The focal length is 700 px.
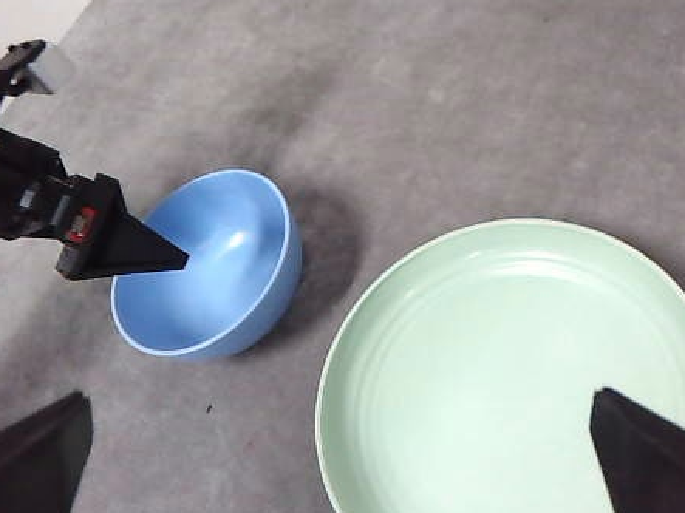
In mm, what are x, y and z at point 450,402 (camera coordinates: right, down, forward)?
(58, 78, 374)

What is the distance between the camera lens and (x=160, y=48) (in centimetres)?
69.8

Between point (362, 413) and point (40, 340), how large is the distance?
0.301 meters

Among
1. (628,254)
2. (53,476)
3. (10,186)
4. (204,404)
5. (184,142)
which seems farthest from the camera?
(184,142)

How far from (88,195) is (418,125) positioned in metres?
0.226

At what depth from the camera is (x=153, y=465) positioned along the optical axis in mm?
446

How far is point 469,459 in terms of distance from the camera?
0.356m

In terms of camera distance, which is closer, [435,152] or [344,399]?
[344,399]

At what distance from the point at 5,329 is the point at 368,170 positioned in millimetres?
335

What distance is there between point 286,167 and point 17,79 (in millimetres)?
202

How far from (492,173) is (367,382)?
156mm

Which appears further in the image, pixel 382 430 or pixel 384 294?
pixel 384 294

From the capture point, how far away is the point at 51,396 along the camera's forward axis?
1.701 feet

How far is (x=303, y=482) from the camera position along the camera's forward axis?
394 millimetres

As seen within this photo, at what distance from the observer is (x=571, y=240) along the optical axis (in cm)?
37.3

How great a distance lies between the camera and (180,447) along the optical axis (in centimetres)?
44.4

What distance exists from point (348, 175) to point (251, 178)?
7.4 cm

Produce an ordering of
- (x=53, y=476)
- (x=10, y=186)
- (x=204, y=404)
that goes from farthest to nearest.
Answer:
(x=204, y=404), (x=10, y=186), (x=53, y=476)

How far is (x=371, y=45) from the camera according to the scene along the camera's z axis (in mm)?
557

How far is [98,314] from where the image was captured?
0.541 m

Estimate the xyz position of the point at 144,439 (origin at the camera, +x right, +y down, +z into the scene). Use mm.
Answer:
(-130, 120, 460)

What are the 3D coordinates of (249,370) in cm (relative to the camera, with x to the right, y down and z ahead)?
(-6.0, 7.3, 44.9)
